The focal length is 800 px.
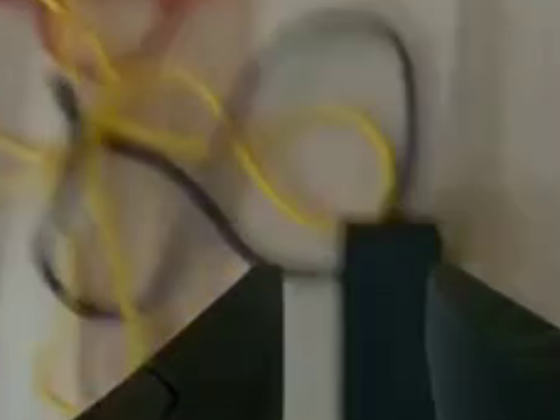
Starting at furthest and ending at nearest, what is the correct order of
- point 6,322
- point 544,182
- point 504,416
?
point 6,322, point 544,182, point 504,416

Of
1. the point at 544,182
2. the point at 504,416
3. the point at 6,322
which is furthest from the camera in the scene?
the point at 6,322

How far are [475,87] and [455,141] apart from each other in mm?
11

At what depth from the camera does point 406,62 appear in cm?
16.1

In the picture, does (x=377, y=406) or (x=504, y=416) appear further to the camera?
(x=377, y=406)

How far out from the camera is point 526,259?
15.9cm

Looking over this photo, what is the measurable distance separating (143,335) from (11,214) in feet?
0.16

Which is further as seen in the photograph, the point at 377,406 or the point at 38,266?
the point at 38,266

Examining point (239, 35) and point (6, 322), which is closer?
point (239, 35)

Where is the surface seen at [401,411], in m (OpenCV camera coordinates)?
(0.023, 0.039, 0.156)

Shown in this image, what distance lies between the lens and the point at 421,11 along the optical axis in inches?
6.25

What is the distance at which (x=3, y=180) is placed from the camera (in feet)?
0.67

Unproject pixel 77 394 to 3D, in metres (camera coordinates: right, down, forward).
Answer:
(-0.052, 0.047, 0.206)

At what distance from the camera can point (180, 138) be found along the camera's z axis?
0.18 m

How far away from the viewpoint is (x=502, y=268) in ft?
0.53

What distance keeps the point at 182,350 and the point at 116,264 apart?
0.383ft

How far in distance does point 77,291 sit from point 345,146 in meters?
0.08

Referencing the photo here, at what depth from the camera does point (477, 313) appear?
9.0 centimetres

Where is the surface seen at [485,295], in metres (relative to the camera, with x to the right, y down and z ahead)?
(0.025, 0.010, 0.096)

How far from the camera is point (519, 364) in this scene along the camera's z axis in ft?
0.25

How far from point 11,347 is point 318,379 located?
0.282 feet

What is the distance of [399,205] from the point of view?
167mm
